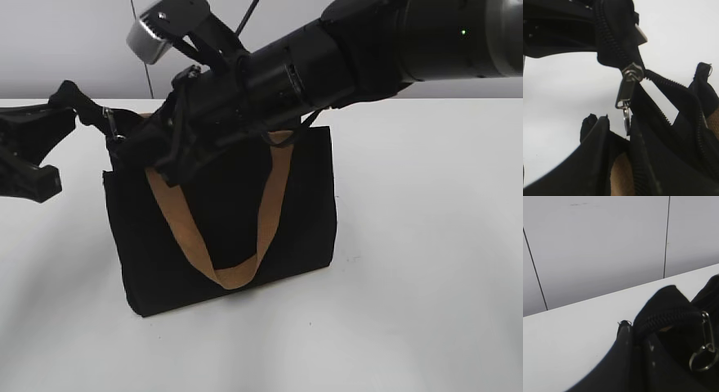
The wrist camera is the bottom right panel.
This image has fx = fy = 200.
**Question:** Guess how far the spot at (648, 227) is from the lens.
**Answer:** About 22.6 inches.

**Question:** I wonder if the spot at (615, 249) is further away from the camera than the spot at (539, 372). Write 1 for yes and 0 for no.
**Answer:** 1

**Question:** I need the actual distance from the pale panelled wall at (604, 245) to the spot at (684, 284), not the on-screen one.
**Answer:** The distance is about 10.0 inches.

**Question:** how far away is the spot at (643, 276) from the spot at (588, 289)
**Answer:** About 7.1 inches apart.

